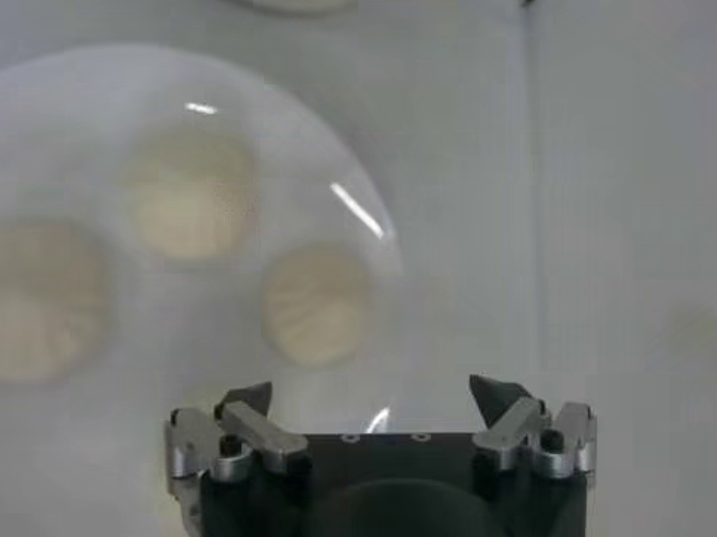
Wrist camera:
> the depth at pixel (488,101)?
473 mm.
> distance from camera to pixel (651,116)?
417 mm.
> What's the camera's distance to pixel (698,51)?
391 mm.
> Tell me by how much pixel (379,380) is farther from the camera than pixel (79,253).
89 mm.
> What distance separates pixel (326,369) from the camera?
343 mm.
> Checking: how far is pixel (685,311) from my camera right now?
384 mm.
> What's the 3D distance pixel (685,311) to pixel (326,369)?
285 mm.
